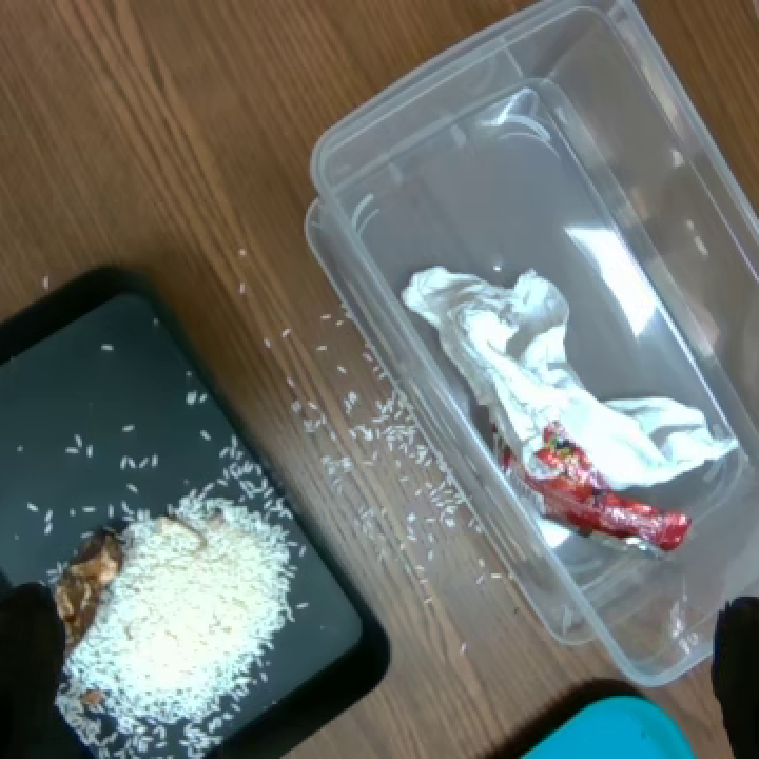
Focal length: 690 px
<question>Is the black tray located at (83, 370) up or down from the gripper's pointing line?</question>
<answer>Shift down.</answer>
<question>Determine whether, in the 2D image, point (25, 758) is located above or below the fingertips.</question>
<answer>Point (25, 758) appears below the fingertips in the 2D image.</answer>
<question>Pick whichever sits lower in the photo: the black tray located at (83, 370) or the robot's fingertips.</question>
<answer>The robot's fingertips are lower in the photo.</answer>
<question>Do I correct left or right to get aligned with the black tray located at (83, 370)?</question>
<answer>The black tray located at (83, 370)? left.</answer>
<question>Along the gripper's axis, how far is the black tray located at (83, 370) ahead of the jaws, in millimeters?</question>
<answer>About 275 millimeters.</answer>
